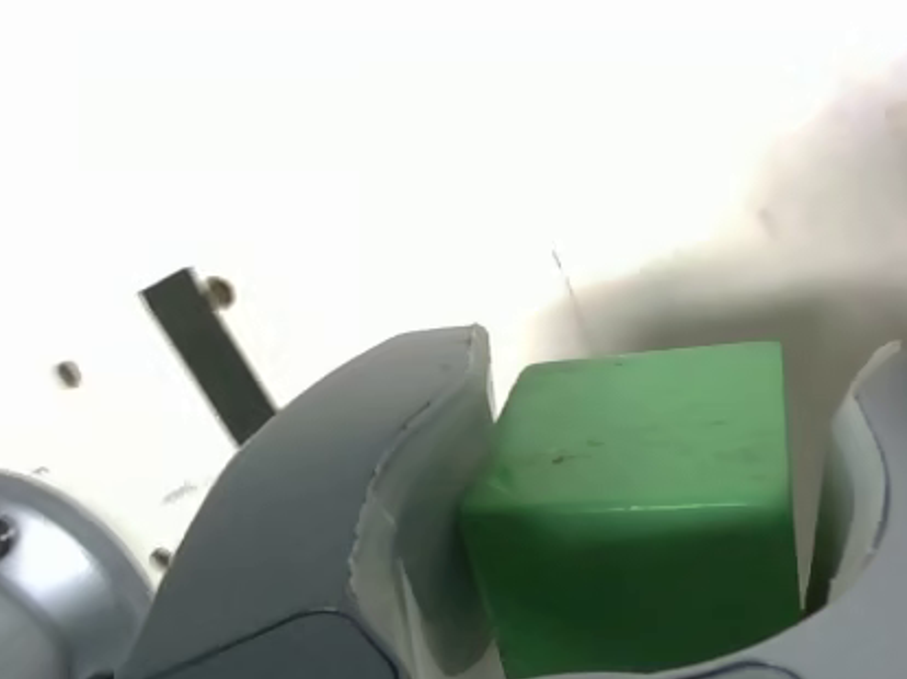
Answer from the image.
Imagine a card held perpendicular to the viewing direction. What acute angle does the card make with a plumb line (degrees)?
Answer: 62
